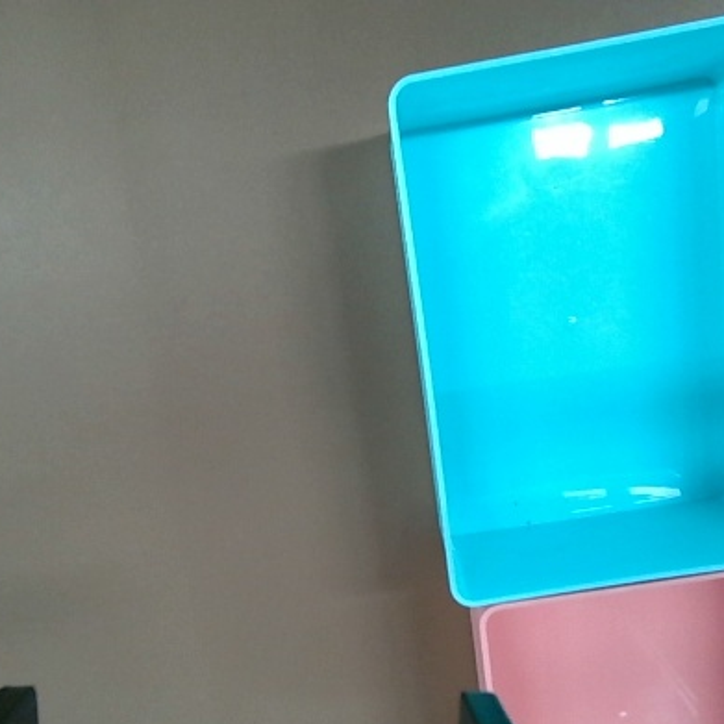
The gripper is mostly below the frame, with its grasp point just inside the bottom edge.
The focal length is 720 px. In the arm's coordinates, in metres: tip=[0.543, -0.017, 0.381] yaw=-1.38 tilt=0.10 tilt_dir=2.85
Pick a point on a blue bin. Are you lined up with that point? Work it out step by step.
Blue bin: pixel (597, 313)
Where the gripper would land: (305, 425)
Error right in the picture ≈ 0.211 m
Error up in the picture ≈ 0.079 m
Picture right, in the arm's axes = (cos(yaw), sin(yaw)) = (cos(-1.38), sin(-1.38)) = (0.190, -0.982)
Picture up, in the arm's axes = (-sin(yaw), cos(yaw)) = (0.982, 0.190)
Move = error right × picture right + error up × picture up = 0.211 × (0.190, -0.982) + 0.079 × (0.982, 0.190) = (0.118, -0.192) m
New position = tip + move = (0.543, -0.017) + (0.118, -0.192) = (0.661, -0.209) m
Distance to move = √(0.118² + (-0.192)²) = 0.225 m
Lined up (within 0.02 m)? 0.225 ≥ 0.02, so no
